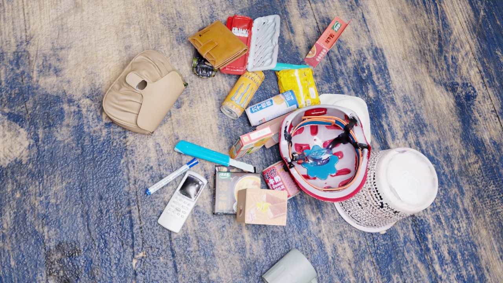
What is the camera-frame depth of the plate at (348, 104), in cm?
101.9
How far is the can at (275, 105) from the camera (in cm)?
94.3
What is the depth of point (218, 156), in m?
0.891
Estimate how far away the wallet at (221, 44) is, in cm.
93.9
